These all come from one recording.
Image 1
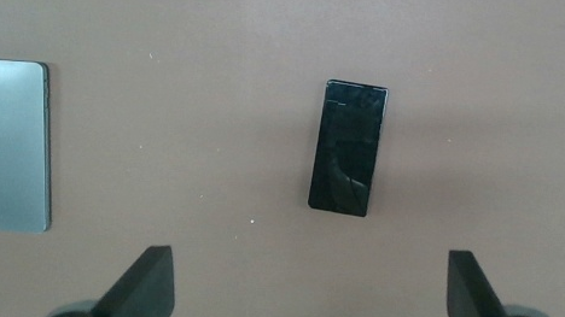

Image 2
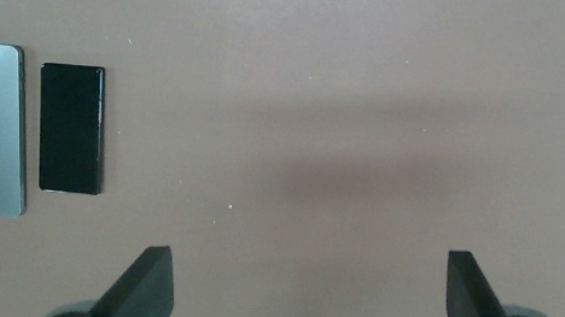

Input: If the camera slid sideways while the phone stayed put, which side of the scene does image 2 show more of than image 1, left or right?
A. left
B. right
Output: B
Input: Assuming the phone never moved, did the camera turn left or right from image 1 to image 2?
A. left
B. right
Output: B
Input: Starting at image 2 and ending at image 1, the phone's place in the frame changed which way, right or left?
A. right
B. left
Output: A
